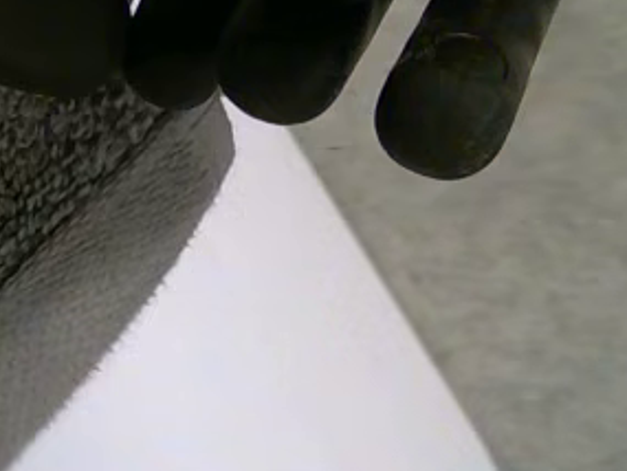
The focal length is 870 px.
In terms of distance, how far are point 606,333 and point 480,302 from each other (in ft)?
0.232

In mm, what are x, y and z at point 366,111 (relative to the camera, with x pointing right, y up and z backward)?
(30, 76, -533)

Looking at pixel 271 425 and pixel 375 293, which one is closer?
pixel 271 425

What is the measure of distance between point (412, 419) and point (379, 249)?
112 mm

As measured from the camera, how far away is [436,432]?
519 mm

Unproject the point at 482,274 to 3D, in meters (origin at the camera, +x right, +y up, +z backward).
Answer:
(0.099, -0.022, -0.548)

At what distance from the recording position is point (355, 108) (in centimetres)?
53.4

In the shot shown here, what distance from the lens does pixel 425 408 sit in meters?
0.521

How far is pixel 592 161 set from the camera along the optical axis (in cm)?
51.1

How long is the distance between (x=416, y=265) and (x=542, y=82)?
13.3 centimetres

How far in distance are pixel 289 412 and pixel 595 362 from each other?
0.244 metres

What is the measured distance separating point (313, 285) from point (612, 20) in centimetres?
21.3

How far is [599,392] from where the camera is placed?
554 millimetres

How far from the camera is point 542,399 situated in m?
0.564

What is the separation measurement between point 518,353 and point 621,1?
21.4cm

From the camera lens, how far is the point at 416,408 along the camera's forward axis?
0.510 metres

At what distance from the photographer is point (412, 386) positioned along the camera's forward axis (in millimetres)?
520

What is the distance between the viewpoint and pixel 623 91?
495 millimetres

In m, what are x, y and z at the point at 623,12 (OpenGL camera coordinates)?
(0.162, 0.119, -0.482)
